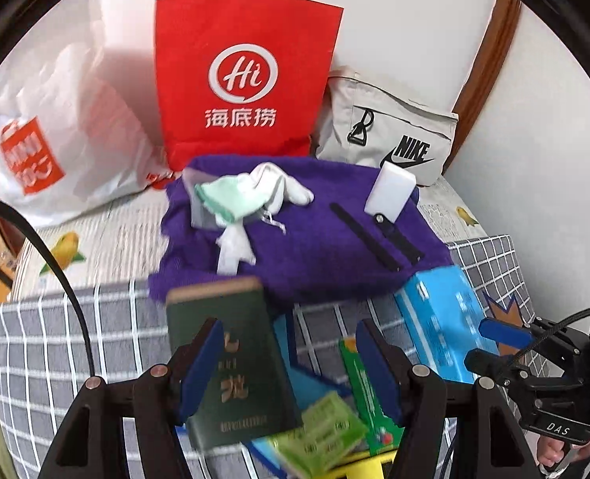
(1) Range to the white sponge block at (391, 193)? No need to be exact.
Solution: 32cm from the camera.
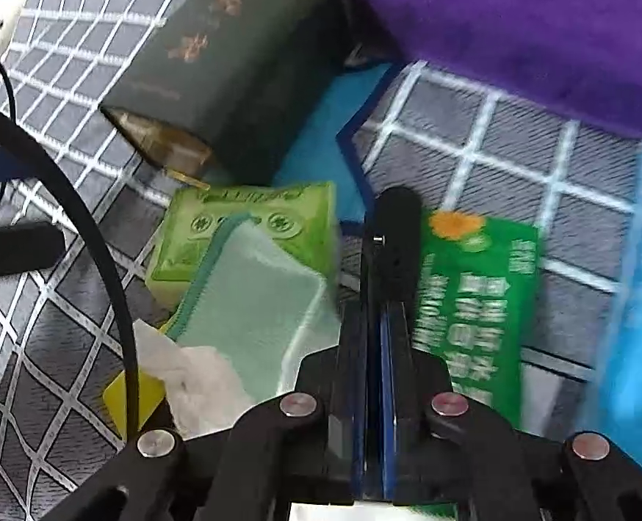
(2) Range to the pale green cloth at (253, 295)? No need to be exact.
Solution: 15cm from the camera.
